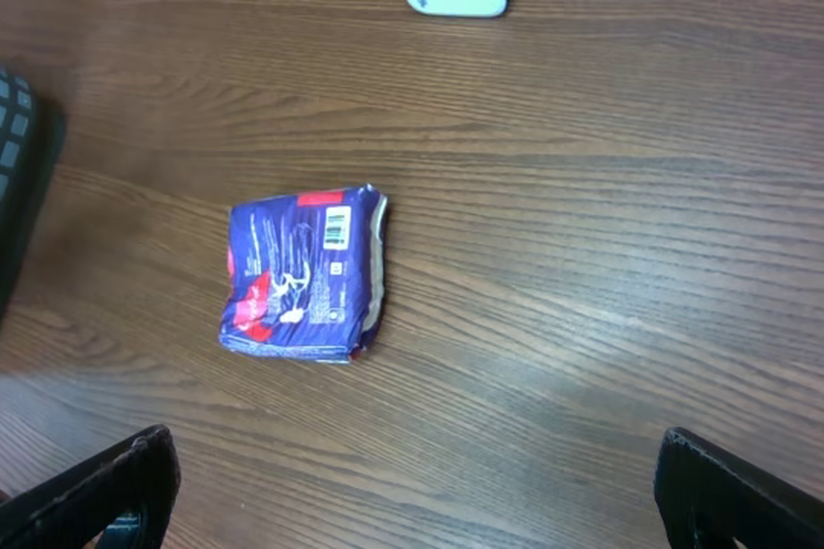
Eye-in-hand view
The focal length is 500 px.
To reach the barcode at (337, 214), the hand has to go left.
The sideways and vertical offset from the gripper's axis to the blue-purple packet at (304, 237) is 3.3 inches left and 2.3 inches down.
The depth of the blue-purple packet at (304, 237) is 14.5 inches.
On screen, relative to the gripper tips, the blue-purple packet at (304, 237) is higher.
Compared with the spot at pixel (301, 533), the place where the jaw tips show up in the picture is higher.
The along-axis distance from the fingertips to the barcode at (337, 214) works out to 10.9 inches.
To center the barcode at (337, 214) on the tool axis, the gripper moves 2.3 inches left and 1.6 inches down.
